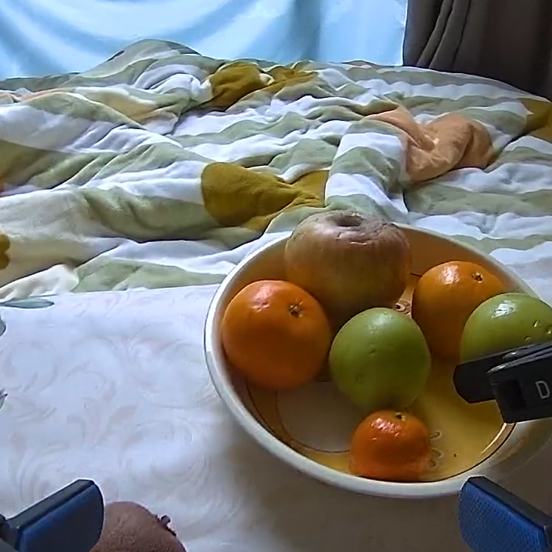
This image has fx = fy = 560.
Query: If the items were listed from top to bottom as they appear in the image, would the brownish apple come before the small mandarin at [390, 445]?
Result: yes
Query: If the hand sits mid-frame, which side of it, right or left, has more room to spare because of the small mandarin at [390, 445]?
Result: left
